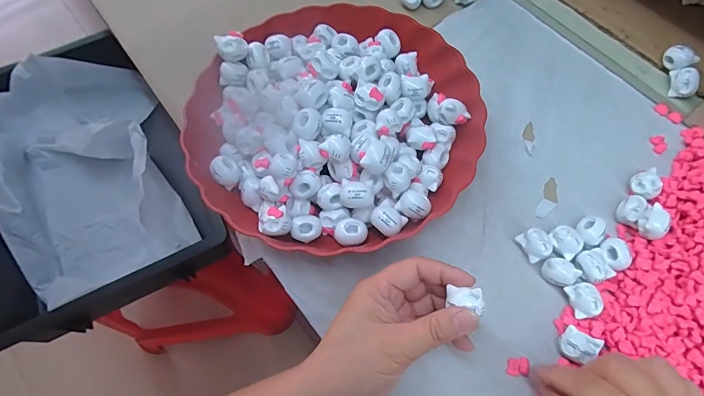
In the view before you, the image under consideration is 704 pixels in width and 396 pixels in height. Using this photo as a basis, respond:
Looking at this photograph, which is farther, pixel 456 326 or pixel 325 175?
pixel 325 175

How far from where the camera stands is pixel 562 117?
37.6 centimetres

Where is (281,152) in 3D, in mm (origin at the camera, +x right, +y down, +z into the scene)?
(-53, -35, 313)

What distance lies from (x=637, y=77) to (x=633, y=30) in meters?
0.056

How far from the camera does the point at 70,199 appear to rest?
66.8 centimetres

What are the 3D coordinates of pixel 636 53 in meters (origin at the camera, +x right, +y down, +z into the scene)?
(0.286, -0.145, 0.388)

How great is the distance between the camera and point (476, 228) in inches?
12.98

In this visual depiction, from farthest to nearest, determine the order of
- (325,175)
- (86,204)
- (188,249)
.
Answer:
(86,204), (188,249), (325,175)

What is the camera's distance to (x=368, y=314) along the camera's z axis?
25.4 cm

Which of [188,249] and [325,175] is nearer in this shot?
[325,175]

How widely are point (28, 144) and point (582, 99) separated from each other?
2.690 ft

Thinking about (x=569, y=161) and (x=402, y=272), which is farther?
(x=569, y=161)

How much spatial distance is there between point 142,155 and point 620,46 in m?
0.558

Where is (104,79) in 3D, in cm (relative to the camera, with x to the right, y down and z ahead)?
(-44.5, -21.3, 75.2)

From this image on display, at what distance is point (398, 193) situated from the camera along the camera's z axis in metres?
0.308

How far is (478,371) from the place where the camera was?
0.931 ft

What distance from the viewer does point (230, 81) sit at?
14.32 inches

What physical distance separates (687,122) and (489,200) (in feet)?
0.688

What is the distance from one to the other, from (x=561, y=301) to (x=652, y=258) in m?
0.078

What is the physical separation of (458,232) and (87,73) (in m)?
0.726

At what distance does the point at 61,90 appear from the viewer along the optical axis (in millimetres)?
684

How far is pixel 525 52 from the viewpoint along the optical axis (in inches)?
16.00

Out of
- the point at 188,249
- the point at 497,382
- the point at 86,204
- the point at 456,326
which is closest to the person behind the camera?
the point at 456,326
